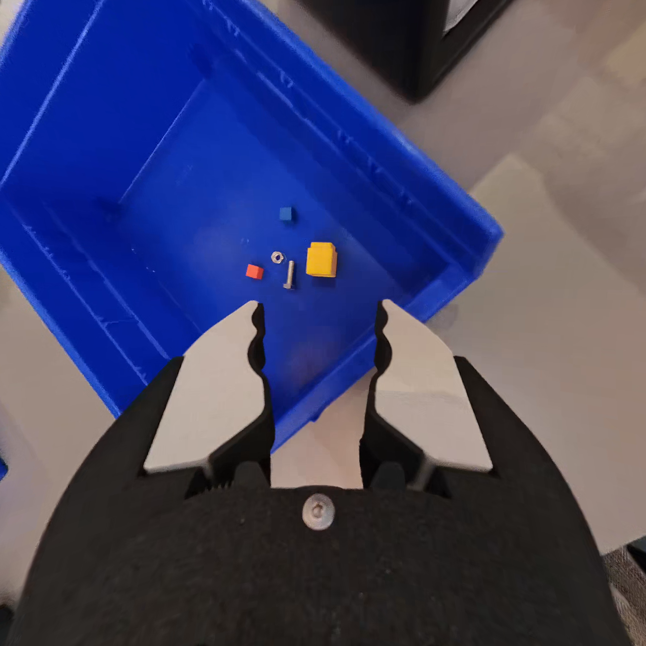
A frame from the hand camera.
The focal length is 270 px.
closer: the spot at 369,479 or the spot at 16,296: spot at 369,479
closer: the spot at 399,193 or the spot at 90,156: spot at 399,193
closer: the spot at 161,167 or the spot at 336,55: spot at 336,55
